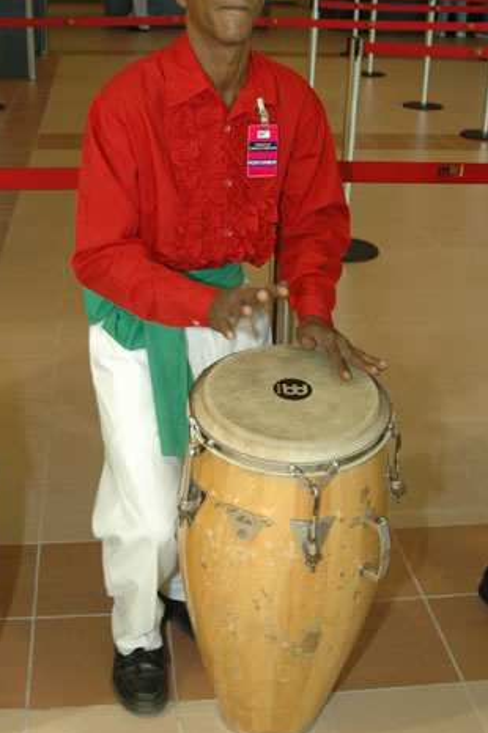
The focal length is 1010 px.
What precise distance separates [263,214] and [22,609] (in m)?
1.20

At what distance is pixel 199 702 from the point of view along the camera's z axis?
7.55ft

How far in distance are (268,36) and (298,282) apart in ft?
40.5

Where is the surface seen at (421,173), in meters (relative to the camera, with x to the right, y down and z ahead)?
(0.63, -0.68, 3.58)

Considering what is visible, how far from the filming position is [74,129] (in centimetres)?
777

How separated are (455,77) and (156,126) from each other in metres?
9.30

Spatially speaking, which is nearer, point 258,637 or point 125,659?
point 258,637

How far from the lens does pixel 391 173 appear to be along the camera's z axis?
355 centimetres

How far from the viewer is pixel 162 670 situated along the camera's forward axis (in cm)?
231

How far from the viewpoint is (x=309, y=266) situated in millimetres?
2204

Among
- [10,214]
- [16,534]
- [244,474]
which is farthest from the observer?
[10,214]

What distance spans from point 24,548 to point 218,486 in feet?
3.98

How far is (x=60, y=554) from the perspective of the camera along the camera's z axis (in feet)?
9.22

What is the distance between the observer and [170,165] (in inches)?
80.6

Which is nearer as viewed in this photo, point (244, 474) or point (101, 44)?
point (244, 474)

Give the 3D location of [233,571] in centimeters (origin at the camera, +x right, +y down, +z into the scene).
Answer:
(-2, 37, 184)

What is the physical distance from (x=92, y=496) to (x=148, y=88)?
57.1 inches

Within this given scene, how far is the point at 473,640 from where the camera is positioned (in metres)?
2.56

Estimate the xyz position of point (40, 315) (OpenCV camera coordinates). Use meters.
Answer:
(-0.89, -0.22, 4.37)

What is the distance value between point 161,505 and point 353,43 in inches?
141

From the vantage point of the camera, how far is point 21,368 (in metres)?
3.86

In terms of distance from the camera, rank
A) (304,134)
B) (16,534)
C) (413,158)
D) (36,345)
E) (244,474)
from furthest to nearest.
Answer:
1. (413,158)
2. (36,345)
3. (16,534)
4. (304,134)
5. (244,474)

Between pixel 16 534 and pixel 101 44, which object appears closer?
pixel 16 534
